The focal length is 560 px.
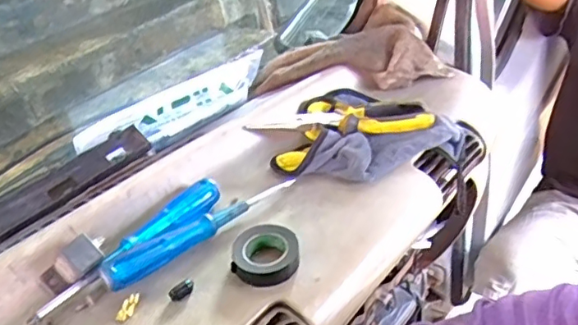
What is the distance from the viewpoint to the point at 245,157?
22.85 inches

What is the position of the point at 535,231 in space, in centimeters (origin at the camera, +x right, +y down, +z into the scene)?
(47.9, 13.3, 109.2)

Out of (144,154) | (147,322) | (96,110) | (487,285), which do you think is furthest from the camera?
(96,110)

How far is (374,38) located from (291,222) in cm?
25.9

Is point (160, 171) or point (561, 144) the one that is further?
point (561, 144)

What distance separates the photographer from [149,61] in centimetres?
217.8

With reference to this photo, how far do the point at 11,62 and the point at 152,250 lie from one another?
185.3cm

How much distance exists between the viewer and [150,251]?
469 millimetres

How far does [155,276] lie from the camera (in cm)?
47.4

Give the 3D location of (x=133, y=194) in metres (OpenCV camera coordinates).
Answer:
(-0.143, 0.030, 0.518)

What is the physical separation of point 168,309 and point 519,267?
31.60 inches

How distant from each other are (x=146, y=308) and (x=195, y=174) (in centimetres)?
15.1

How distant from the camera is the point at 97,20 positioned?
215.0cm

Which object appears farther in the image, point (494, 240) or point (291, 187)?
point (494, 240)

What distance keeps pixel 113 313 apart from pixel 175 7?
1.860 metres

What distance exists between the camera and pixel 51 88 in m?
1.984

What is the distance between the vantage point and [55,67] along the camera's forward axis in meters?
1.974

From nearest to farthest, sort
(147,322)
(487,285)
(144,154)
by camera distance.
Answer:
(147,322), (144,154), (487,285)

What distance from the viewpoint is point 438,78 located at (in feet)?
2.227

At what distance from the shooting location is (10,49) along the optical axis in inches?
80.08

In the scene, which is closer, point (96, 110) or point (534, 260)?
point (534, 260)

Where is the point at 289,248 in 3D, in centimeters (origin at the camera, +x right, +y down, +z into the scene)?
(0.0, 7.2, 47.4)

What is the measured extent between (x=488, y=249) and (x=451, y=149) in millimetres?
523
